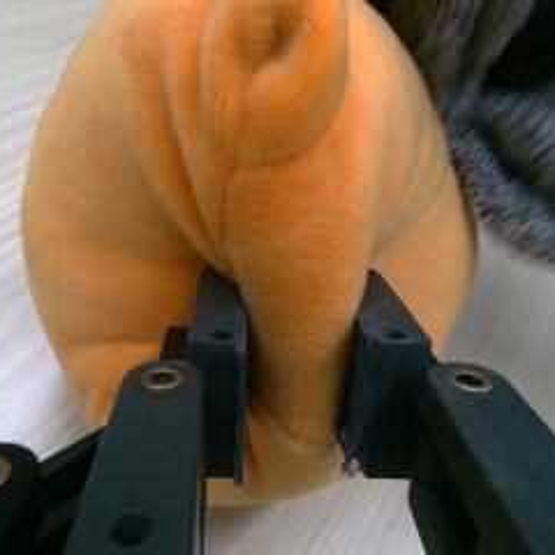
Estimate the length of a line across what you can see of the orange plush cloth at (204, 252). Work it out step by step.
Real size ≈ 9.8 cm
Edges: (26, 252), (472, 252)
Size in pixels = 472 - 26 = 446 px
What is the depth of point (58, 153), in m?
0.092
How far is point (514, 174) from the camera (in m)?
0.122
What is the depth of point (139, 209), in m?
0.088
